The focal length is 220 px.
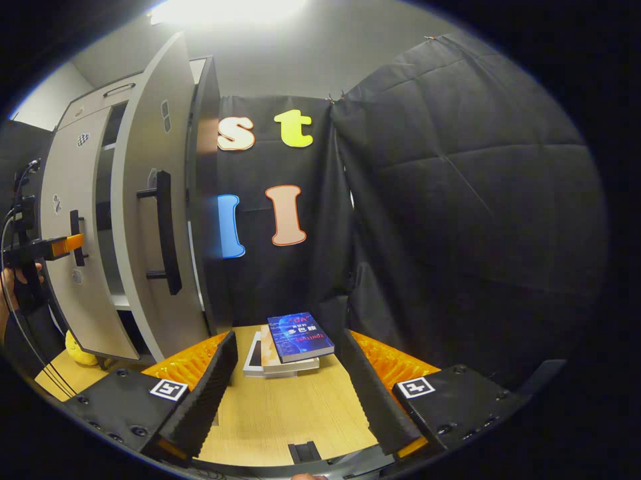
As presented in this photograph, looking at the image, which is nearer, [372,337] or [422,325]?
[422,325]

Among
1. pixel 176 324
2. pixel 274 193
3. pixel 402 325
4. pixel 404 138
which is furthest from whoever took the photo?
pixel 274 193

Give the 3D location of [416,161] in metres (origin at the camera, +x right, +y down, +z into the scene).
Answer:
(0.306, -0.273, 0.576)

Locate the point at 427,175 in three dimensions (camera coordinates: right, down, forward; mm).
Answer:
(325, -216, 556)

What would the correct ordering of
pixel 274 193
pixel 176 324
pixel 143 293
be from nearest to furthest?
pixel 143 293
pixel 176 324
pixel 274 193

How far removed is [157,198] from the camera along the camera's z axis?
0.507 ft

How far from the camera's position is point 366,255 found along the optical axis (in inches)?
37.41

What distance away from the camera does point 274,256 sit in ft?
3.195

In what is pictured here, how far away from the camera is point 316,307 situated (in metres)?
1.052

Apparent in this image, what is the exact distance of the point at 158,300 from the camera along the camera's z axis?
7.20 inches

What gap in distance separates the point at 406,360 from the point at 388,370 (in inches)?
0.55

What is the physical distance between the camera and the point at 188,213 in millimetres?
353

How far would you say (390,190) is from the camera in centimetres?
72.8

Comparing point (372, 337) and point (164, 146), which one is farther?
point (372, 337)

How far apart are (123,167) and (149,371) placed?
186mm

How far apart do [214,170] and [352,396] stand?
0.860 meters

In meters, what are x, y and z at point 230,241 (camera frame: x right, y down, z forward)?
(-0.374, 0.007, 0.844)

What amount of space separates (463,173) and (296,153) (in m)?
0.778

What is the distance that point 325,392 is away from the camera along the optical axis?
1.462 feet

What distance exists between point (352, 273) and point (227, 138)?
0.954 m

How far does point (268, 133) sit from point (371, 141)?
1.682ft

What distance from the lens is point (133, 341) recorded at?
1.222ft

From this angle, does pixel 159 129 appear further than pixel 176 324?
No
